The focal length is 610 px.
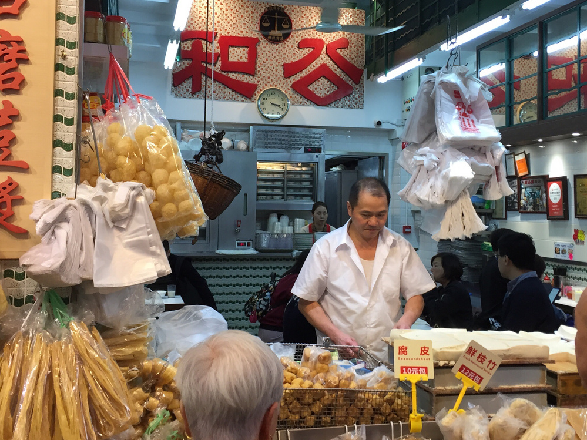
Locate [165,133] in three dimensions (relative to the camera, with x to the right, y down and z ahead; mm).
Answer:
(-513, -350, 2464)

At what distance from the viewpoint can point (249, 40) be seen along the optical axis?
9.46 m

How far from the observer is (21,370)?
6.50 feet

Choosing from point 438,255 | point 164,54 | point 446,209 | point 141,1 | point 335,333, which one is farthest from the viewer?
point 164,54

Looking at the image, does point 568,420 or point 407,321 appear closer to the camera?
point 568,420

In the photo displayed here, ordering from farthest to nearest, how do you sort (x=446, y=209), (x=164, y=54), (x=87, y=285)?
(x=164, y=54) > (x=446, y=209) > (x=87, y=285)

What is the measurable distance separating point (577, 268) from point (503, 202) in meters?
1.75

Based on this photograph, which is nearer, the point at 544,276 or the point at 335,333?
the point at 335,333

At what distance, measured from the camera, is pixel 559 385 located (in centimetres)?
243

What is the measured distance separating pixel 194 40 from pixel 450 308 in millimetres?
6098

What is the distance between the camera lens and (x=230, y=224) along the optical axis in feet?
28.8

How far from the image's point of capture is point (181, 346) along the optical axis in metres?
2.94

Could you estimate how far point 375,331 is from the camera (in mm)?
3546

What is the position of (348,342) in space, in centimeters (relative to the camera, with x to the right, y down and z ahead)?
(30, 65, 327)

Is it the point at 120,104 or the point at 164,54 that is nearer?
the point at 120,104

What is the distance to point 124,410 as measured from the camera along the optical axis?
202 cm

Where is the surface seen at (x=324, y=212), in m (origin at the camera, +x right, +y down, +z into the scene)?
(0.44, -0.11, 8.54)

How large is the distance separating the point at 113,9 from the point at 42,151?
312 centimetres

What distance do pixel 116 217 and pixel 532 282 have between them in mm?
2953

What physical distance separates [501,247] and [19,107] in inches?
130

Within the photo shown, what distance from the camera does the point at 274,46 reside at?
9.59 m

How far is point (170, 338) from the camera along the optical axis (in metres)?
3.07

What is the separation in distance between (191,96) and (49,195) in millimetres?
7302
